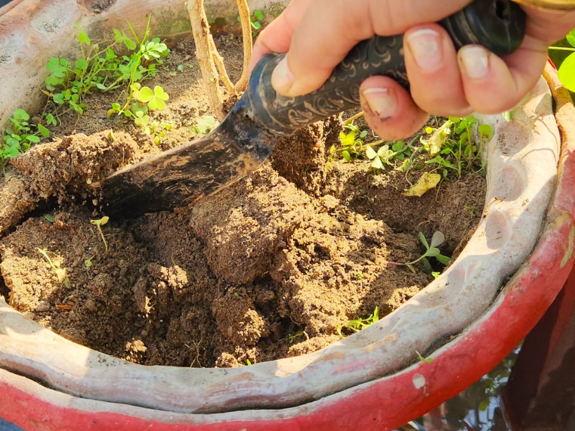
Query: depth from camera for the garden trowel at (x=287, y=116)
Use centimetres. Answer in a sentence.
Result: The image puts the garden trowel at (x=287, y=116) at a depth of 41.1 centimetres.
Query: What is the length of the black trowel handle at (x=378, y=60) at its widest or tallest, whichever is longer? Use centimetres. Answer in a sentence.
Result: Measured end to end, the black trowel handle at (x=378, y=60) is approximately 11.4 centimetres.
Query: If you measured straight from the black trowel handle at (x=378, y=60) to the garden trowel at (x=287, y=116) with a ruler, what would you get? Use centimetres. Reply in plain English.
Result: Straight-line distance, the black trowel handle at (x=378, y=60) to the garden trowel at (x=287, y=116): 5.9 centimetres.
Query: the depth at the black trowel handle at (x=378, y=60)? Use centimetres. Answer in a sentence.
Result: The depth of the black trowel handle at (x=378, y=60) is 36.7 centimetres.
